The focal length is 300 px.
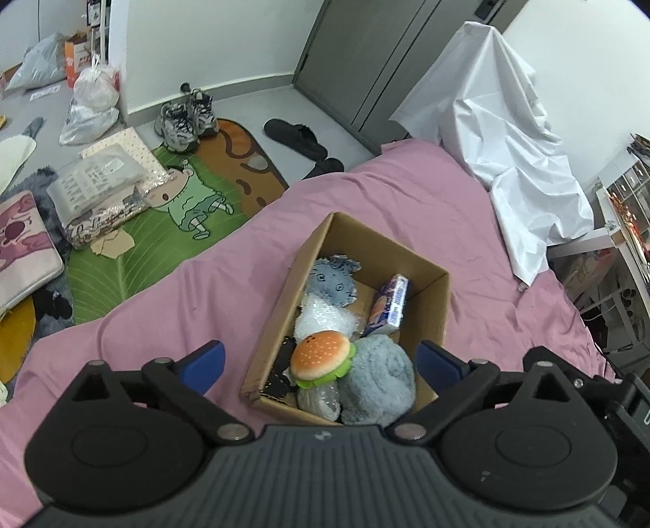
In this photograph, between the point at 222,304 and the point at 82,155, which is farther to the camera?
the point at 82,155

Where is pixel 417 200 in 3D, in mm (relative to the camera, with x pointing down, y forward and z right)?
(-121, 489, 163)

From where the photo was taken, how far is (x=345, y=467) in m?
0.05

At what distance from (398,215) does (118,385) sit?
442 millimetres

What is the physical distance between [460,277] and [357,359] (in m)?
0.28

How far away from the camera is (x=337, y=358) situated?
0.24m

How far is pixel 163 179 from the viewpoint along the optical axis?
32.27 inches

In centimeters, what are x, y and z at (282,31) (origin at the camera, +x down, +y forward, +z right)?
(-105.0, 100.9, -17.2)

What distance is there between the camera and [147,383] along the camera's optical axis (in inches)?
3.04

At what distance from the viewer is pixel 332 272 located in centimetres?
33.8

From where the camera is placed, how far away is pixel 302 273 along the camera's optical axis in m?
0.26

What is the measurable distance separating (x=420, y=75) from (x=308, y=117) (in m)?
0.55

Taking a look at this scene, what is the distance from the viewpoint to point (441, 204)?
1.675ft

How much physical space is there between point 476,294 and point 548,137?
2.189 ft

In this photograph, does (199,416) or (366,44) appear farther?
(366,44)

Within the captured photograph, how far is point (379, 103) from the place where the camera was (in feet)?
3.74

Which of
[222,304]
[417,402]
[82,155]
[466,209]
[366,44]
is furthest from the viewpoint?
[366,44]
